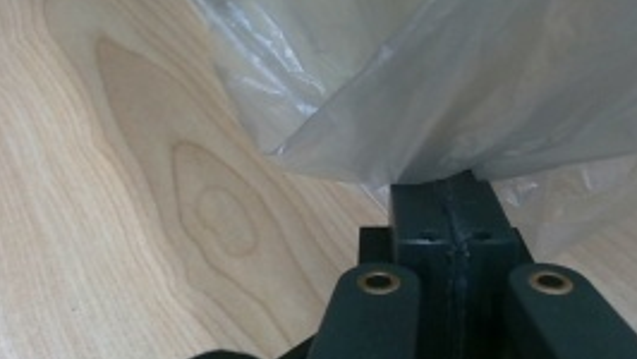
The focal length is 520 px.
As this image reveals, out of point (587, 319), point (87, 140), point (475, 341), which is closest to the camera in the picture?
point (587, 319)

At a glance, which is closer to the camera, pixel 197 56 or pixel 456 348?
pixel 456 348

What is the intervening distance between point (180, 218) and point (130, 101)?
1.90 inches

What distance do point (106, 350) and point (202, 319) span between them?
2.5 centimetres

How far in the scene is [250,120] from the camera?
0.549 ft

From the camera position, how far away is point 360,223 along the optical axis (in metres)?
0.14

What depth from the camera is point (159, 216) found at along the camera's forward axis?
0.511ft

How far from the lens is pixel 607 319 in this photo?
59 millimetres

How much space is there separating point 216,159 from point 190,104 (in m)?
0.02

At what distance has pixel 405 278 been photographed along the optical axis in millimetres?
72

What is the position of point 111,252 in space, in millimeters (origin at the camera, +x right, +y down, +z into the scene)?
(-56, 20, 153)

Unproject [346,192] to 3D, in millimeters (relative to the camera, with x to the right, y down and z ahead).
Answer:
(8, 4, 149)

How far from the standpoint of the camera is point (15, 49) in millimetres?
197

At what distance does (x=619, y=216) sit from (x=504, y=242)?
69mm

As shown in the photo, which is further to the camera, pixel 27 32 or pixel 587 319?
pixel 27 32

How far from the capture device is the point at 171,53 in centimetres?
18.5

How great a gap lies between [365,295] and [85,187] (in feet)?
0.40

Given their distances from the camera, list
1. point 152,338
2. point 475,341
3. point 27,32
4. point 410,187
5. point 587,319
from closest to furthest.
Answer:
point 587,319 < point 475,341 < point 410,187 < point 152,338 < point 27,32

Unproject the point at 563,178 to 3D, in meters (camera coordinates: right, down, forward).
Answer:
(0.065, 0.000, 0.131)

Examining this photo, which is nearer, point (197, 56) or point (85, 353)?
point (85, 353)

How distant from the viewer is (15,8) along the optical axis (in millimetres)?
207

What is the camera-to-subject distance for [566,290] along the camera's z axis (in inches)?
2.59
